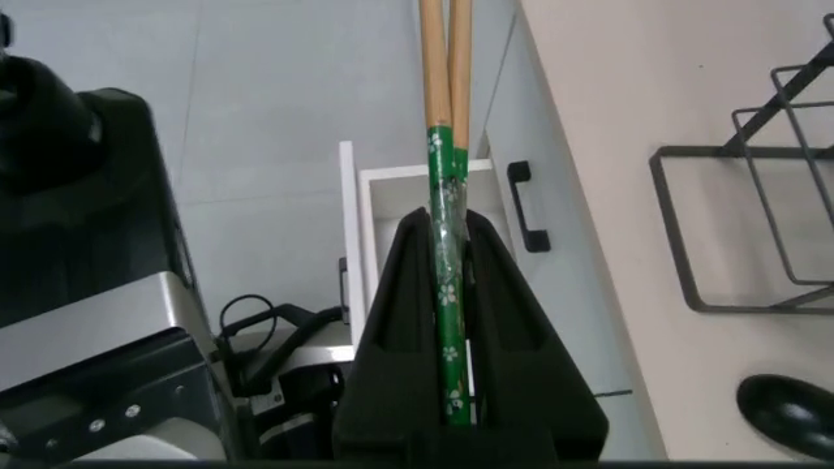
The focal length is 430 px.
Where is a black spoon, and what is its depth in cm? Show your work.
Pixel: (789, 411)
Edge pixels: (779, 443), (800, 380)
Apparent size = √((800 − 779)² + (443 − 380)²) = 66 px
Real size ≈ 3.2 cm
Depth = focal length × real size ÷ apparent size = 430 × 3.2 ÷ 66 = 20.8 cm
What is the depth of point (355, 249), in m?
0.529
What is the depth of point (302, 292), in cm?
98.6
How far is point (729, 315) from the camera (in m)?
0.230
